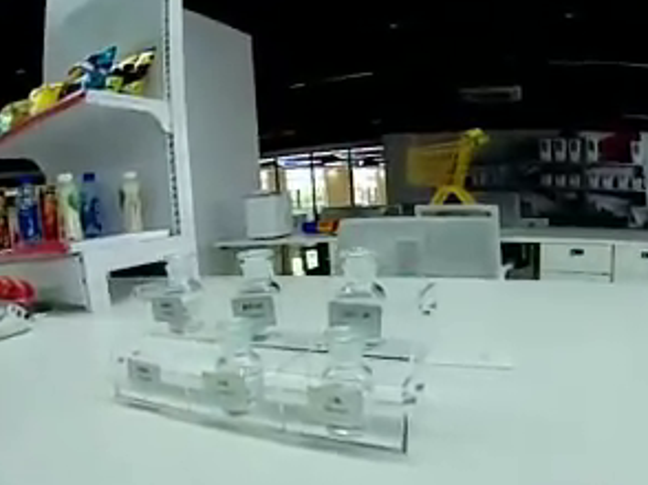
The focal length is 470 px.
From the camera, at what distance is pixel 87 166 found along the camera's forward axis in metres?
1.363

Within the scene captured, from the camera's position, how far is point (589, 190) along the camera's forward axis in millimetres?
4715

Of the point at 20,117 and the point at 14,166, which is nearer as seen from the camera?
the point at 20,117

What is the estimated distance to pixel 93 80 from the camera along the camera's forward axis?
108.0 centimetres

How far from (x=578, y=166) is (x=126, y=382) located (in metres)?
5.428

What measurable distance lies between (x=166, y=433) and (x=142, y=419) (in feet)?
0.157

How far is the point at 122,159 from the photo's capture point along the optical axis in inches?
51.75

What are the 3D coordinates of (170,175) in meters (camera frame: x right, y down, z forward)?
(-0.430, -0.200, 1.268)

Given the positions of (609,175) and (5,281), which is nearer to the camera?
(5,281)

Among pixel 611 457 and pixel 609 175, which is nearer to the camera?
pixel 611 457

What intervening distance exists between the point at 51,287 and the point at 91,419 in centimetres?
77.6

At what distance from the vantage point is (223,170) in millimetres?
3543

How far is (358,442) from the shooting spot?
36.4 cm

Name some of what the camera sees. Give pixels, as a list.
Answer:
- clear rack [267, 406]

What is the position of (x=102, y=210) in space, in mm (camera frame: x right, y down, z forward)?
(-691, -118, 1350)

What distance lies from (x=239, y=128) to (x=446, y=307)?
10.647 feet

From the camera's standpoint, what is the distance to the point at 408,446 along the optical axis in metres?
0.361

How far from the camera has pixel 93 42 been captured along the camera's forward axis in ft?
4.561
